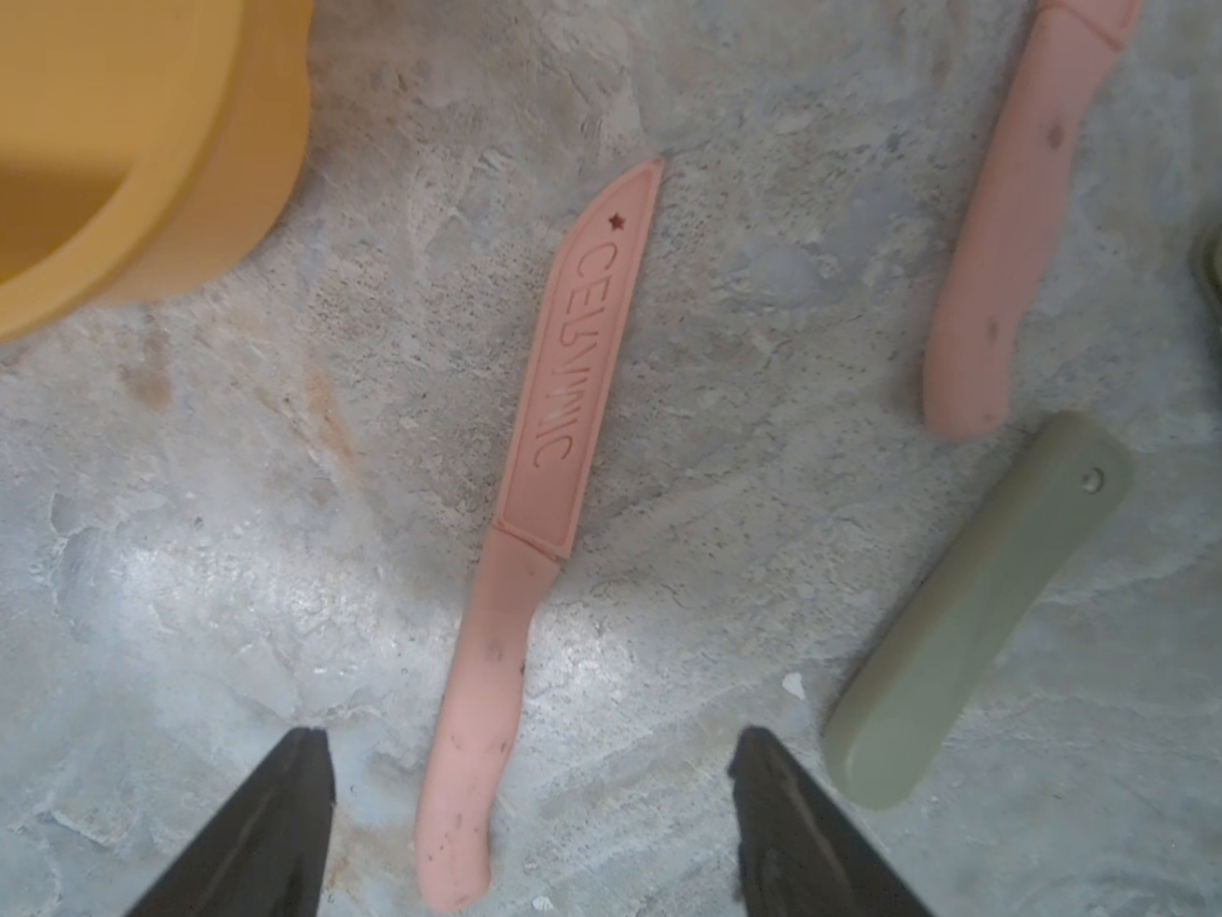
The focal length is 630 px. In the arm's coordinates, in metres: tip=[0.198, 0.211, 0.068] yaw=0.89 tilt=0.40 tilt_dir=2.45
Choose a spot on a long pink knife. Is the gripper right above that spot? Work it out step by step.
Long pink knife: at (535, 483)
Where the gripper would land: (532, 602)
Error right in the picture ≈ 0.001 m
Error up in the picture ≈ 0.026 m
Picture right, in the arm's axes = (cos(yaw), sin(yaw)) = (cos(0.89), sin(0.89)) = (0.629, 0.777)
Picture up, in the arm's axes = (-sin(yaw), cos(yaw)) = (-0.777, 0.629)
Move = error right × picture right + error up × picture up = 0.001 × (0.629, 0.777) + 0.026 × (-0.777, 0.629) = (-0.020, 0.017) m
Goal = tip + move = (0.198, 0.211) + (-0.020, 0.017) = (0.178, 0.228) m
Distance to move = √((-0.020)² + 0.017²) = 0.026 m
Lined up (within 0.02 m)? 0.026 ≥ 0.02, so no
